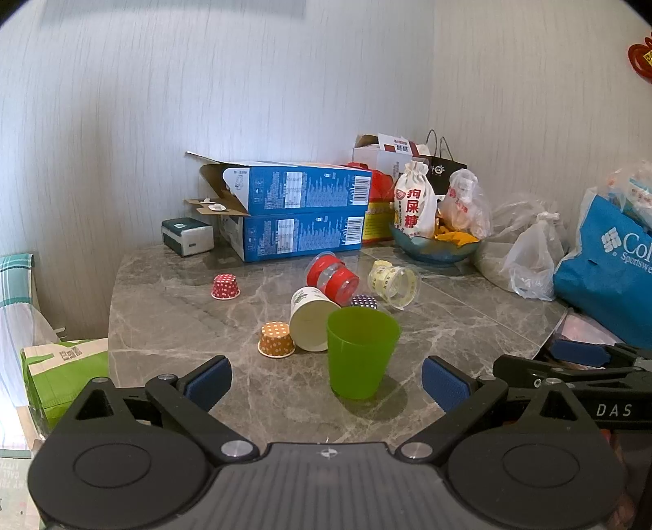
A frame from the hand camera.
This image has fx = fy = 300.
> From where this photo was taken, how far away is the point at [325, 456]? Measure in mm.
around 58 mm
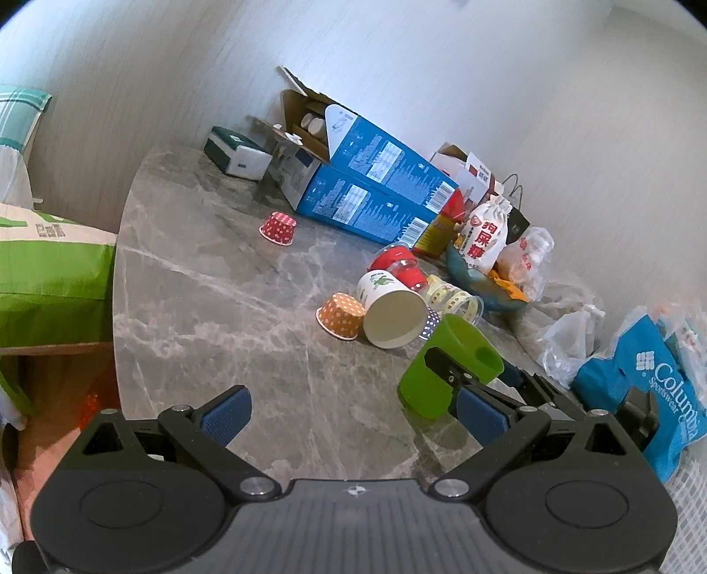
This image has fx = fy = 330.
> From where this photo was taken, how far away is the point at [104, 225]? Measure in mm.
around 596 mm
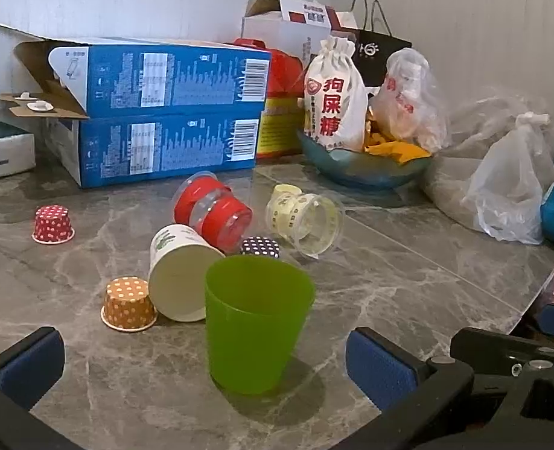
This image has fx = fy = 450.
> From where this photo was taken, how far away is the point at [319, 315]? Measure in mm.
around 416 mm
